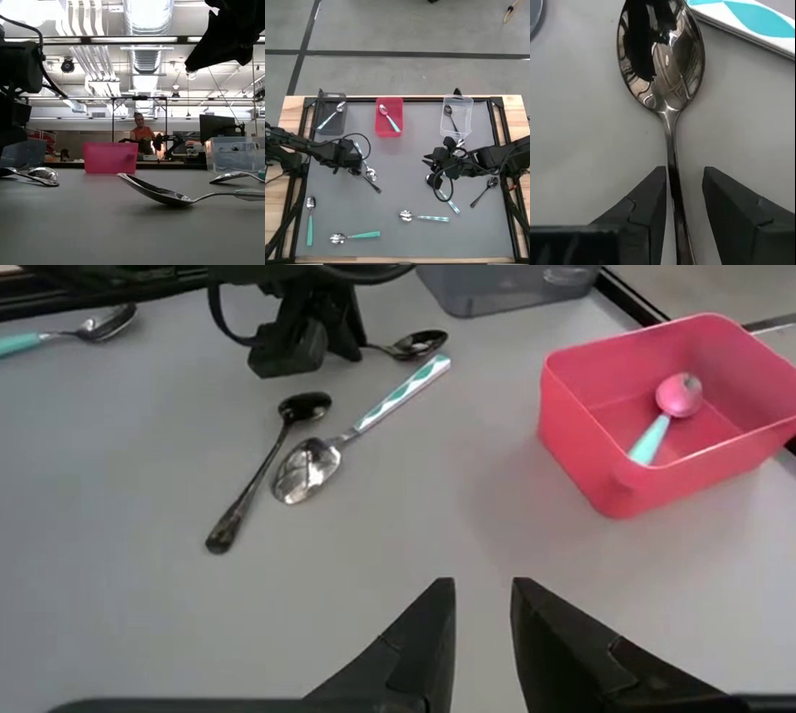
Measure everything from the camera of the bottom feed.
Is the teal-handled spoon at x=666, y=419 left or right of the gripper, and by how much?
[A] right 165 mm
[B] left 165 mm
A
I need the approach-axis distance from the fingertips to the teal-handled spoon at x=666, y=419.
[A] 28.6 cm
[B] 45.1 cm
A
